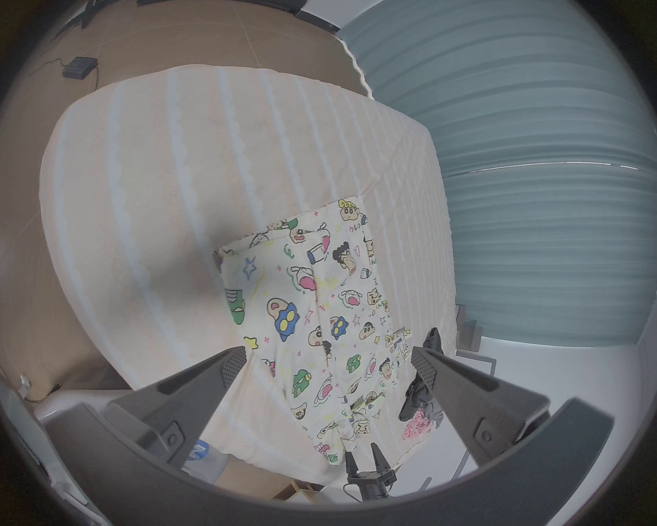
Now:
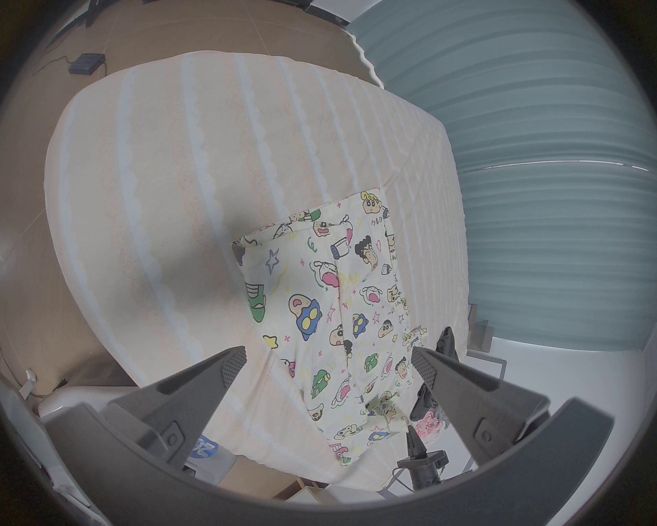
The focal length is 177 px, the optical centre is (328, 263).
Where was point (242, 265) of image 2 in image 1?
[221, 272]
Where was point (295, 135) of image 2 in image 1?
[274, 148]
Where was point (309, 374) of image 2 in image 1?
[289, 374]
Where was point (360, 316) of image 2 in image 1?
[340, 319]
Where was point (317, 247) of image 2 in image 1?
[294, 253]
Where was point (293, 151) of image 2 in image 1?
[271, 164]
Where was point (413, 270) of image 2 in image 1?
[394, 273]
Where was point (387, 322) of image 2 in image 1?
[368, 324]
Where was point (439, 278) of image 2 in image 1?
[423, 280]
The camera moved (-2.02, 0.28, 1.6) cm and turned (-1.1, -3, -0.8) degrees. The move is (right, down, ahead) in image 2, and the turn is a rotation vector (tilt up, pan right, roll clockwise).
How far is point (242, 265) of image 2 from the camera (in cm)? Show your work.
In image 1: (221, 272)
Lens distortion: too large to triangulate
Estimated depth ≈ 15.3 cm
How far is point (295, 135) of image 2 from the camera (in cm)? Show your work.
In image 1: (274, 148)
Lens distortion: too large to triangulate
Estimated depth ≈ 21.8 cm
